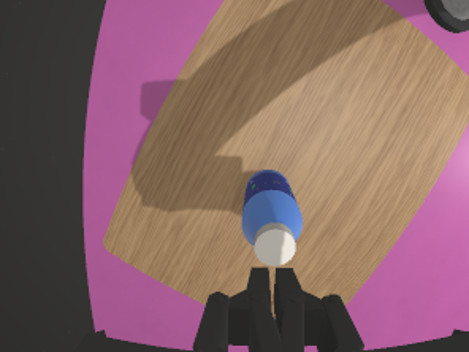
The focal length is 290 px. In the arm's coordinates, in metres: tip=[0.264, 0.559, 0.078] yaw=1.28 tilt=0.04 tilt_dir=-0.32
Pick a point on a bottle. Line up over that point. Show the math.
Bottle: pixel (271, 214)
Going straight down, the gripper lands at: (265, 212)
Gap right in the image: about 0.005 m
Gap up in the image: about 0.000 m
Image right, in the arm's axes = (cos(yaw), sin(yaw)) = (cos(1.28), sin(1.28)) = (0.287, 0.958)
Image up, in the arm's axes = (-sin(yaw), cos(yaw)) = (-0.958, 0.287)
Move = gap right * image right + gap up * image up = 0.005 * (0.287, 0.958) + 0.000 * (-0.958, 0.287) = (0.001, 0.005) m
Goal = tip + move = (0.264, 0.559) + (0.001, 0.005) = (0.265, 0.564) m
Length of the move = sqrt(0.001^2 + 0.005^2) = 0.005 m
Lined up already (within 0.02 m)? 0.005 < 0.02, so yes
